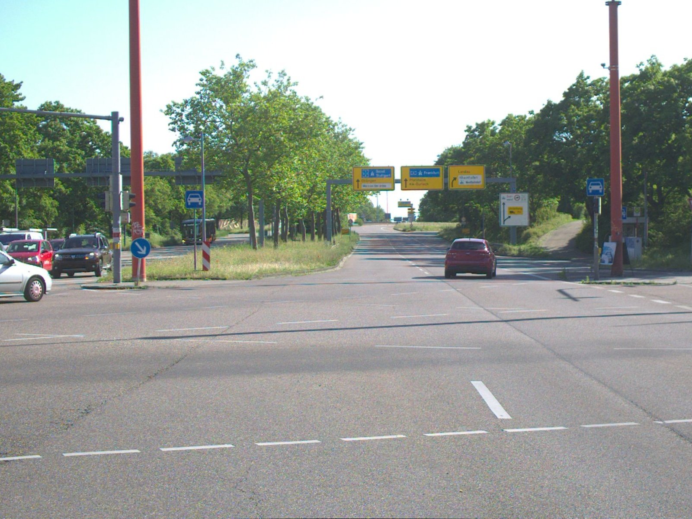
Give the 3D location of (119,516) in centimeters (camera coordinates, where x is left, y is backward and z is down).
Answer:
(127, -832, 143)

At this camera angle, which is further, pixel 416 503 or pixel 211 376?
pixel 211 376

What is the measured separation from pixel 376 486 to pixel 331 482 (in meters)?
0.34

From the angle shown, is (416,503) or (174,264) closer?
(416,503)

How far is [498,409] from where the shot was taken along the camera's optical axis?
13197 millimetres

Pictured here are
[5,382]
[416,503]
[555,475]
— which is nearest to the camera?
[416,503]

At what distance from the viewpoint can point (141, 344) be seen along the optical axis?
66.6ft

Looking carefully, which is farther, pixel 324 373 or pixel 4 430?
pixel 324 373

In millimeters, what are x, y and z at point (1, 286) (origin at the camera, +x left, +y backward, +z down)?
(7694, -33139, 614)

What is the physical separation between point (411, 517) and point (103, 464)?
2826 millimetres

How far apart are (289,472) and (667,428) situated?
361cm

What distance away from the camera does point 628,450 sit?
10.9 metres

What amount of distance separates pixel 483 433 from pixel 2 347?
32.9ft

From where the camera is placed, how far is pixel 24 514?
27.6ft

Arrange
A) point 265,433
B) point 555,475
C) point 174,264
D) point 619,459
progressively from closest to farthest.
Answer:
1. point 555,475
2. point 619,459
3. point 265,433
4. point 174,264

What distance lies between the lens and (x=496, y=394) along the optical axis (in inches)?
568

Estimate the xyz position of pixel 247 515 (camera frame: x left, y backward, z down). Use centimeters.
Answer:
(56, -844, 145)

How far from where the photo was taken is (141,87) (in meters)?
48.2

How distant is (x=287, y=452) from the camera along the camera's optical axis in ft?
35.2

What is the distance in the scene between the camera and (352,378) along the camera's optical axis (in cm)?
1595

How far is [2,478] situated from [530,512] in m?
3.48

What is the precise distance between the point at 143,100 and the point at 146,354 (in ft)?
98.4

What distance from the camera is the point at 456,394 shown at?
47.3 ft
